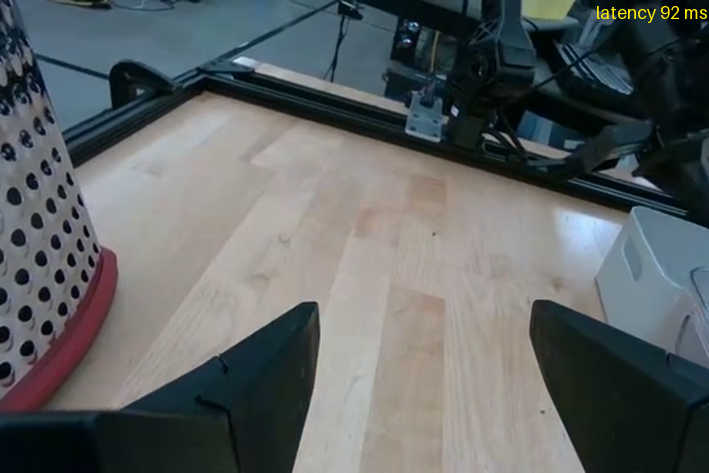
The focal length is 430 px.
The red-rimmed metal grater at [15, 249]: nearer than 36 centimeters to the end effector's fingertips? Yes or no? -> yes
